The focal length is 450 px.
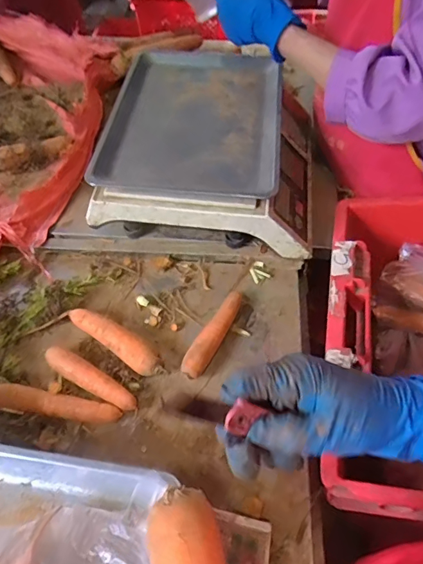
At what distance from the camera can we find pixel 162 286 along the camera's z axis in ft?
2.141

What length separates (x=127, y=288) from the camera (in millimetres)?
642

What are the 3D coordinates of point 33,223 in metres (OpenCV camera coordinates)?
(-0.266, -0.088, 0.676)

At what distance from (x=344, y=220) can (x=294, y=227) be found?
101 millimetres

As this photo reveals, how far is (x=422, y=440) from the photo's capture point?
0.954 ft

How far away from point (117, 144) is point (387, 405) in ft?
1.742

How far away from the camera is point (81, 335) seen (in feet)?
1.933

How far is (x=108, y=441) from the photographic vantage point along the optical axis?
0.519m

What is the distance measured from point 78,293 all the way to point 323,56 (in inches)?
17.61

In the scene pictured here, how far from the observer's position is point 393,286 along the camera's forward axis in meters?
0.681

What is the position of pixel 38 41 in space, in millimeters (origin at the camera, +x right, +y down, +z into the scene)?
(-349, -486, 912)

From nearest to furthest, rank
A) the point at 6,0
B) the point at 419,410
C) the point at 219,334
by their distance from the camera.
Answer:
1. the point at 419,410
2. the point at 219,334
3. the point at 6,0

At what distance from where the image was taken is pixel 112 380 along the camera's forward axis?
21.18 inches

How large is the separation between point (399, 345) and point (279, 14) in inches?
19.87

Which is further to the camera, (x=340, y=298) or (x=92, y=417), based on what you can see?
(x=340, y=298)

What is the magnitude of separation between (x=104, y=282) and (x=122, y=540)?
370 millimetres

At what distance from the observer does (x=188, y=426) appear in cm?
52.2

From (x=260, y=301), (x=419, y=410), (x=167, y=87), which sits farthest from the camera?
(x=167, y=87)

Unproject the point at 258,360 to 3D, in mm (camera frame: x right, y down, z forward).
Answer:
(60, 100, 577)

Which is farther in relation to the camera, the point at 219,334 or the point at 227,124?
the point at 227,124

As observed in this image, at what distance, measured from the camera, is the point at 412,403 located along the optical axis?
291mm

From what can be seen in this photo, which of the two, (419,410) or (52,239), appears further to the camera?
(52,239)

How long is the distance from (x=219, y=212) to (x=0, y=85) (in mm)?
643
